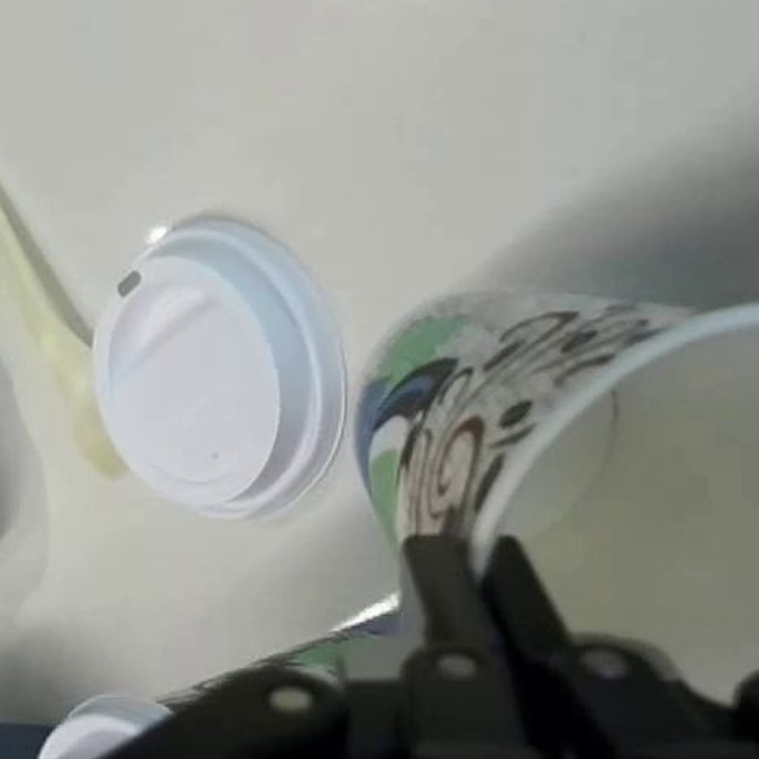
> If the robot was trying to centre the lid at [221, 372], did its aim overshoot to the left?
No.
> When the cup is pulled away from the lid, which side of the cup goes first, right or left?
Right.
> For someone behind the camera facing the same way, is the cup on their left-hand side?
No.
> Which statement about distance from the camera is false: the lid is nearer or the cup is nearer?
The lid is nearer.
